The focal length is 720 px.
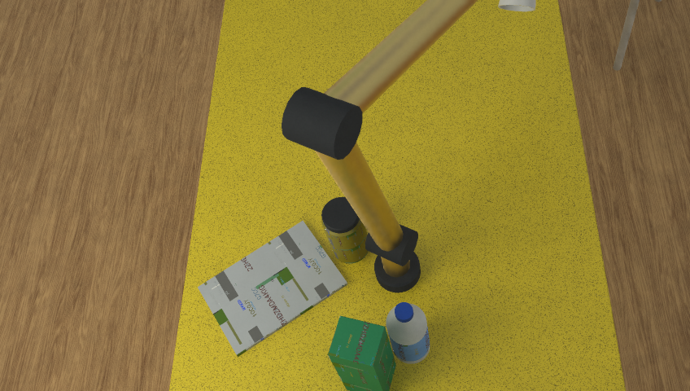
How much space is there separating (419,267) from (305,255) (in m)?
0.23

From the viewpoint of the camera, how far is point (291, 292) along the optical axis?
1383mm

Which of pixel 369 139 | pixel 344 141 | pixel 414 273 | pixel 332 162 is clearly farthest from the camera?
pixel 369 139

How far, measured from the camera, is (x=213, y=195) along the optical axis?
153.1 centimetres

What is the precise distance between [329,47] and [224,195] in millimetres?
441

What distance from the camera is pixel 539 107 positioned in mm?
1521

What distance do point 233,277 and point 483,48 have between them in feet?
2.46

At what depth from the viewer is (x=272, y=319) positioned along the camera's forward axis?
1.36m

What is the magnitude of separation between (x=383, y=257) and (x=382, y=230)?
0.13 metres

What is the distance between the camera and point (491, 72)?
1.59m

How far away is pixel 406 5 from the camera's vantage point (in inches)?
67.86

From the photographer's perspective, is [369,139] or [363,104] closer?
[363,104]

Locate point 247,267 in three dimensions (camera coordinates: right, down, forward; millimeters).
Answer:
(-192, 142, 1423)

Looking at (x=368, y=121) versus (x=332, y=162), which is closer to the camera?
(x=332, y=162)

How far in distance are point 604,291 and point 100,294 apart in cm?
179.5

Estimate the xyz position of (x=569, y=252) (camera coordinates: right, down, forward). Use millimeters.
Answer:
(421, 106, 1350)

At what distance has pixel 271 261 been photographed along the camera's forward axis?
4.664ft

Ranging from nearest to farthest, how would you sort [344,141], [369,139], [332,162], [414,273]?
[344,141], [332,162], [414,273], [369,139]

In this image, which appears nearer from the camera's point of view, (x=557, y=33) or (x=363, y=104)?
(x=363, y=104)

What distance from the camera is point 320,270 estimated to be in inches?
54.96

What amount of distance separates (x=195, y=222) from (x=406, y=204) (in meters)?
0.44

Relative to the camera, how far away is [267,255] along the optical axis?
1430 millimetres

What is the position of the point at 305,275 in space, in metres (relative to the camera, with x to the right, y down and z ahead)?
(-0.076, 0.155, 1.396)
